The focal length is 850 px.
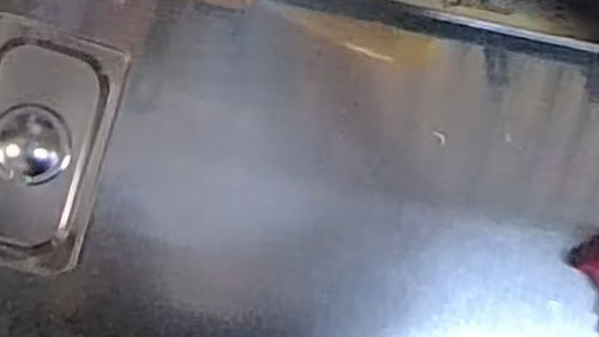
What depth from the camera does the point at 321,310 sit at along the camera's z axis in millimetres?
644

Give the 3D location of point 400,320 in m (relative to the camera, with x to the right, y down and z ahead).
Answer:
(0.075, 0.115, 0.667)

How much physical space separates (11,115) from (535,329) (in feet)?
1.38

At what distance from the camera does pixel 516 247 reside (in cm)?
68.4

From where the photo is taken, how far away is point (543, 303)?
26.73 inches

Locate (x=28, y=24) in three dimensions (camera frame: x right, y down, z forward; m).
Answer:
(-0.197, -0.104, 0.600)

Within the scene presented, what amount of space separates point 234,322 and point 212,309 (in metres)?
0.02

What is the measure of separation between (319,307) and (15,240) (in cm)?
22.8

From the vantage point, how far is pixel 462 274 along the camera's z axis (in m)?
0.68

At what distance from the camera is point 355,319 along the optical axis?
651mm

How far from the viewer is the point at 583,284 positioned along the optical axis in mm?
699

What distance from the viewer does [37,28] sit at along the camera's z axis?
60.2 cm

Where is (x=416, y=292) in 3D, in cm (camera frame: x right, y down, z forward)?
(8.8, 9.5, 67.4)

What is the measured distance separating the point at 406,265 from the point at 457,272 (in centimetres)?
3.9

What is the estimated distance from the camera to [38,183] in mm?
593

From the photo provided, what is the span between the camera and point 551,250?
2.269ft
